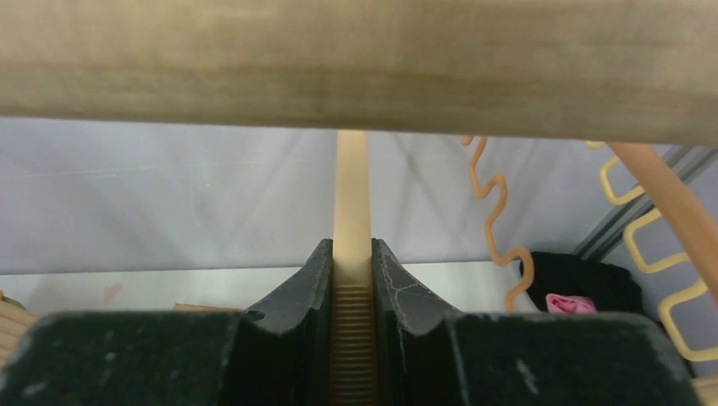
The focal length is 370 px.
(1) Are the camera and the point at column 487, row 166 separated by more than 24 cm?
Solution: yes
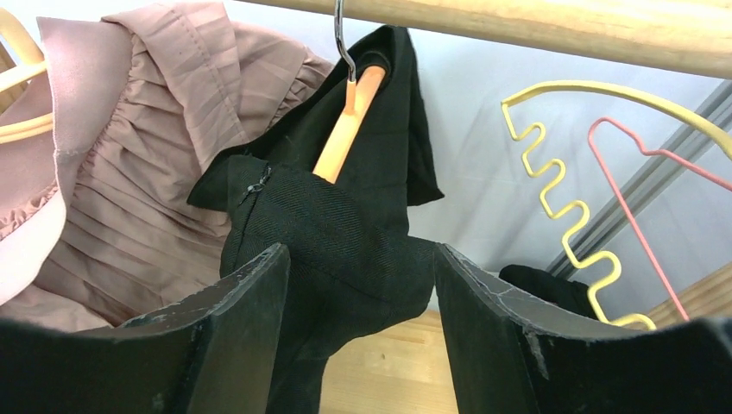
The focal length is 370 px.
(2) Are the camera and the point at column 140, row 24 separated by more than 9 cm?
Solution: yes
